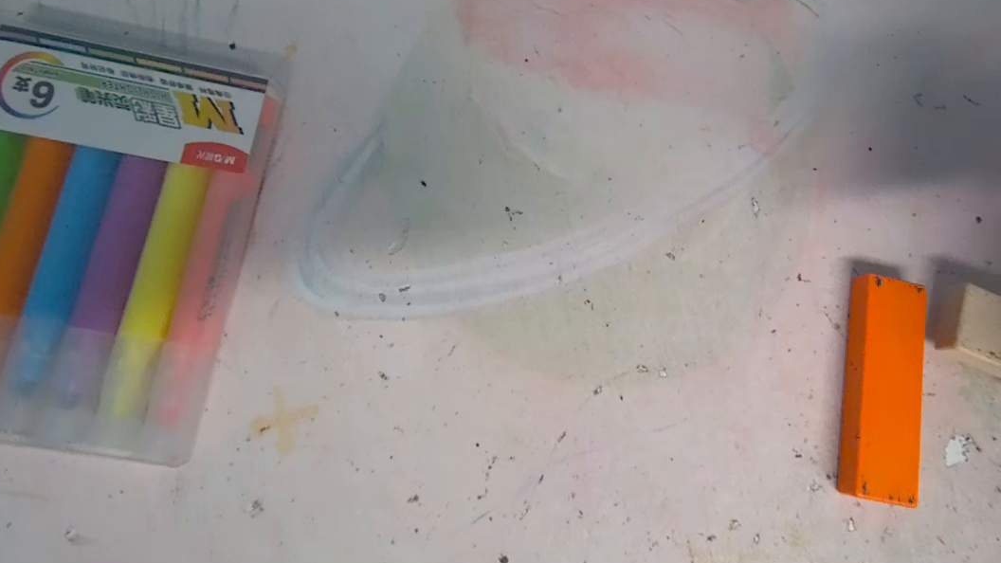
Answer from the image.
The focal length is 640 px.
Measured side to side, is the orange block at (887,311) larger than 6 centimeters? no
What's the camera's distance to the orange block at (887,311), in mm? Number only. 278
